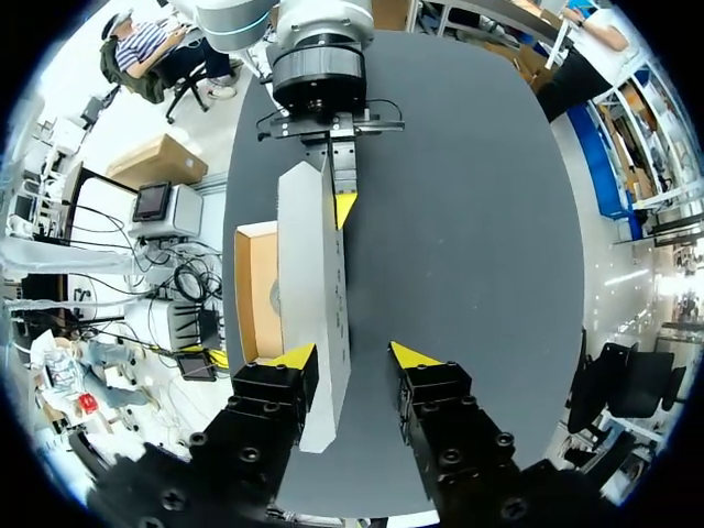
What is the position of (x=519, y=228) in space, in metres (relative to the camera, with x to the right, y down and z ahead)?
(0.283, -0.062, 0.321)

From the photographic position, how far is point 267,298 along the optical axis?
32.0cm

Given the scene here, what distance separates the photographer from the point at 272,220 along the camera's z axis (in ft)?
1.07

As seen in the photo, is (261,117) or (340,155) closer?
(340,155)

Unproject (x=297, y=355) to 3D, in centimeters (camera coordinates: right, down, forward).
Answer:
(-2.7, 4.4, 10.3)

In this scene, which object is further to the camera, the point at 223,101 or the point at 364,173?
the point at 223,101

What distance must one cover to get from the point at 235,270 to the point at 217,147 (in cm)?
131.1

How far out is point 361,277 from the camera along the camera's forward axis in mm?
320

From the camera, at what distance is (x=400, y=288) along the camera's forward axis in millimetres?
318

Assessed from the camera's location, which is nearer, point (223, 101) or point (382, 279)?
point (382, 279)

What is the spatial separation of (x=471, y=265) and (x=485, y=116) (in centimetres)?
31.1

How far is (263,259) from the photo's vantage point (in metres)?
0.32

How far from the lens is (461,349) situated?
0.31 metres

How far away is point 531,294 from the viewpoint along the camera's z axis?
1.026ft

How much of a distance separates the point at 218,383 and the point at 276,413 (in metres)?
1.38

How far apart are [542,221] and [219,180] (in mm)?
1378

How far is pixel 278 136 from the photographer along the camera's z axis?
0.580ft
